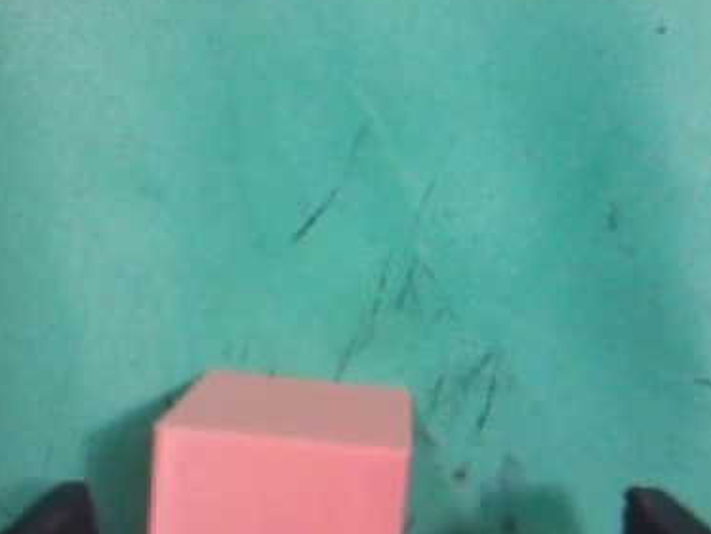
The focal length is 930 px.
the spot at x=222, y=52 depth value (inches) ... 5.6
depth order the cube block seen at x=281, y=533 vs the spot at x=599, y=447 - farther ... spot at x=599, y=447
